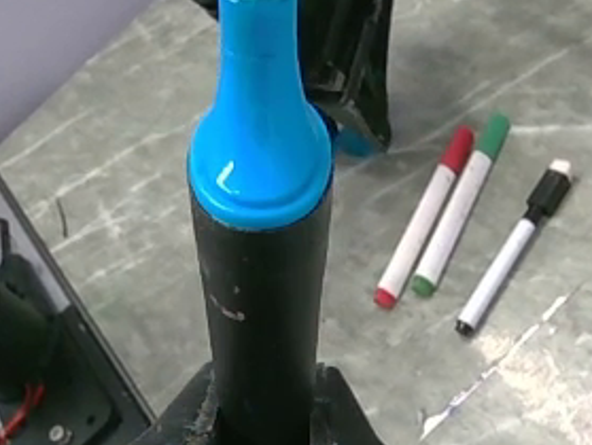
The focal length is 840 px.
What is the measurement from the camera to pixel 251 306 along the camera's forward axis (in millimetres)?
99

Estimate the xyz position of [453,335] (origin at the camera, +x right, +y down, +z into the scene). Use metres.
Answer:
(0.084, 0.061, 0.441)

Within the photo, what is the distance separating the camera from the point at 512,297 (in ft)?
1.434

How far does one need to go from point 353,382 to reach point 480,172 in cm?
14.2

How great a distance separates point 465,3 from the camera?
582 millimetres

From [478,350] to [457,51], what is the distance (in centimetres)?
22.2

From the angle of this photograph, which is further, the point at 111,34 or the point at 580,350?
the point at 111,34

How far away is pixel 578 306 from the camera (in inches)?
16.44

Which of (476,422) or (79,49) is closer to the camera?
(476,422)

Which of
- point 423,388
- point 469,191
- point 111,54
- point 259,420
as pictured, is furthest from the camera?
point 111,54

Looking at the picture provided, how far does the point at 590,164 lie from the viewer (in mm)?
462

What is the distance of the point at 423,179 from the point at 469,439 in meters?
0.171

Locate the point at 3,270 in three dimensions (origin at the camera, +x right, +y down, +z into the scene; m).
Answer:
(-0.221, 0.037, 0.630)

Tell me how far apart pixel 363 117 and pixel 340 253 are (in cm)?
8.2

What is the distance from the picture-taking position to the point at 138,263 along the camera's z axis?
586 millimetres

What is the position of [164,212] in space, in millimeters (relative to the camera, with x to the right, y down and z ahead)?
(-95, -6, 604)

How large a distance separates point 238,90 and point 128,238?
53.5cm

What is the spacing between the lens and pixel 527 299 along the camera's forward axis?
43.2cm

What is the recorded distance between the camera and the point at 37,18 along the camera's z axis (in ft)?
2.497

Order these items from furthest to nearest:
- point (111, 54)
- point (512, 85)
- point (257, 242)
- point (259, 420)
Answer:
point (111, 54) > point (512, 85) > point (259, 420) > point (257, 242)

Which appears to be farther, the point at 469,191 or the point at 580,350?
the point at 469,191

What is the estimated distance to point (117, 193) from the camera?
643 mm

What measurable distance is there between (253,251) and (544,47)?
18.72 inches
